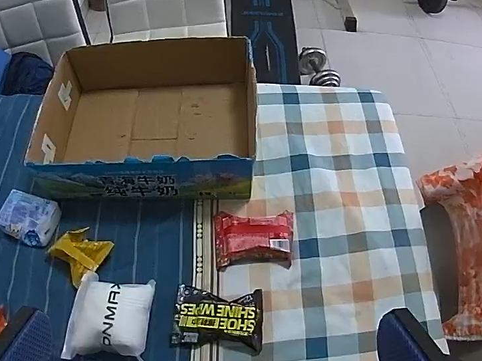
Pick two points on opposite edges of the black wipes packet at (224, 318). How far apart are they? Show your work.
Real size ~ 11.8 cm
Edges: (175, 313), (262, 322)
Size in pixels = sqrt((262 - 175)**2 + (322 - 313)**2) = 87 px
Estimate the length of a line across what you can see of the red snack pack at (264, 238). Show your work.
Real size ~ 10.9 cm
Edges: (216, 240), (292, 238)
Size in pixels = sqrt((292 - 216)**2 + (240 - 238)**2) = 76 px
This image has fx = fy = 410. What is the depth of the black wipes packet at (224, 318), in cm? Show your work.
Depth = focal length * real size / size in pixels = 410 * 11.8 / 87 = 55.6 cm
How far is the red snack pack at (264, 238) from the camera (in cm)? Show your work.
Depth = focal length * real size / size in pixels = 410 * 10.9 / 76 = 58.8 cm
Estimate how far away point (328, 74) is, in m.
1.628
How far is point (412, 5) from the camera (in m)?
2.106
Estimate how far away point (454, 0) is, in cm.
216.1
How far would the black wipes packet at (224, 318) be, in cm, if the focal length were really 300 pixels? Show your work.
Depth = focal length * real size / size in pixels = 300 * 11.8 / 87 = 40.7 cm
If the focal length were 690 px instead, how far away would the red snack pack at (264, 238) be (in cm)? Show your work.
Depth = focal length * real size / size in pixels = 690 * 10.9 / 76 = 99.0 cm
